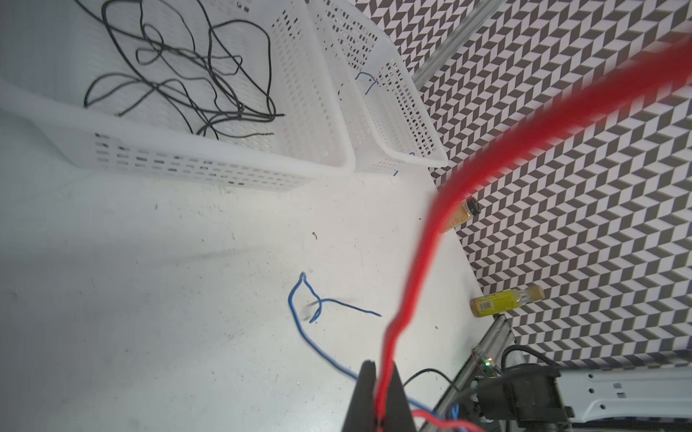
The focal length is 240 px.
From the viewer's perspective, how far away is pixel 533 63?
60.2cm

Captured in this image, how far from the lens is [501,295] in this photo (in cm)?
54.4

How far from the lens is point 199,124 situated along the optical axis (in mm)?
301

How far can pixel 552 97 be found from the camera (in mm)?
582

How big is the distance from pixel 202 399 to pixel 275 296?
10.5 cm

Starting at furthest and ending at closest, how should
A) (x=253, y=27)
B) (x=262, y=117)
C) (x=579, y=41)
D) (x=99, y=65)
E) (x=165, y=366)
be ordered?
(x=579, y=41), (x=253, y=27), (x=262, y=117), (x=99, y=65), (x=165, y=366)

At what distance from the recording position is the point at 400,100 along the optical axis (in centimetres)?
61.3

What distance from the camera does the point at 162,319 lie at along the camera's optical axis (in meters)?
0.21

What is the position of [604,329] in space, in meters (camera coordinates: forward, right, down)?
(0.551, 0.530, 0.200)

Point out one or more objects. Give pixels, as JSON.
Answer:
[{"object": "red cable", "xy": [415, 269]}, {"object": "blue cable", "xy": [292, 301]}]

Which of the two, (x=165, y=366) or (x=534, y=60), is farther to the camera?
(x=534, y=60)

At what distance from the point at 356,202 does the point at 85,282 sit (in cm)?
34.1

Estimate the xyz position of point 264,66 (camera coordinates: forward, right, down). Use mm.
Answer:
(417, -185, -273)

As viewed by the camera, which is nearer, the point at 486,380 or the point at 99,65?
the point at 99,65

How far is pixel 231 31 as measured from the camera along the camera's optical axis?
39.8cm

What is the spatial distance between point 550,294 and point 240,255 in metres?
0.69

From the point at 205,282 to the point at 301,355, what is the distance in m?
0.12

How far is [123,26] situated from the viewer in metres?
0.28
